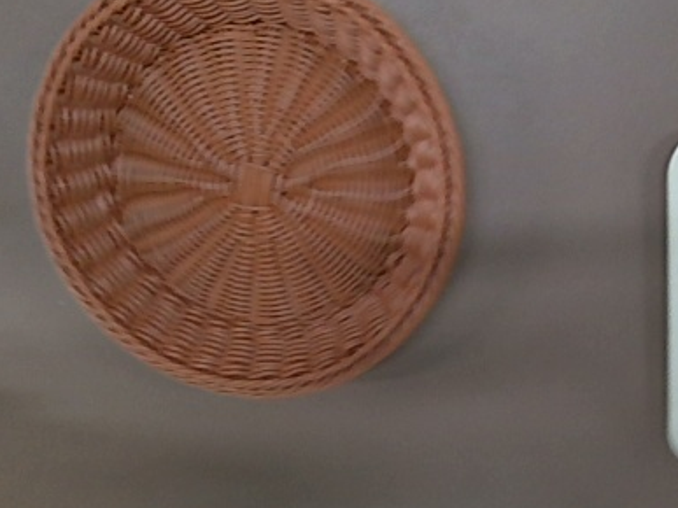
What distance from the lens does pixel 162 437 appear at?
580 millimetres

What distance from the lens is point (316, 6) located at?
43.9 centimetres

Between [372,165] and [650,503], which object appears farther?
[650,503]

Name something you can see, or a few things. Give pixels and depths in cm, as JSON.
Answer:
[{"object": "basket", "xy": [249, 169], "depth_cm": 49.9}]

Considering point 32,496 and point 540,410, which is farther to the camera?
point 32,496

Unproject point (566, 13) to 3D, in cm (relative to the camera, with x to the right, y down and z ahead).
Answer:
(15.5, -16.3, 45.9)

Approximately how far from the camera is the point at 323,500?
57.1 centimetres

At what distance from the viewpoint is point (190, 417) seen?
1.877ft

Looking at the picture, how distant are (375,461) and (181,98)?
31.8 centimetres

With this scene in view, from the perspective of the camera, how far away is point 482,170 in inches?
19.31

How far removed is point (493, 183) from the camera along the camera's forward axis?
0.491m

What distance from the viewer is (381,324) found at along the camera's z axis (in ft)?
1.571

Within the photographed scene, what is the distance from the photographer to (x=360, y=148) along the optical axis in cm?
48.4

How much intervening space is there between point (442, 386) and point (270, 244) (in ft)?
0.571

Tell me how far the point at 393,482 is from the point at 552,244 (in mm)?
238

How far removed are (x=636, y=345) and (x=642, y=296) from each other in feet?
0.130

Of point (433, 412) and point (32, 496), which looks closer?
point (433, 412)

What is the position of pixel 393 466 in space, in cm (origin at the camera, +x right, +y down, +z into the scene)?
(4.5, 17.8, 55.4)
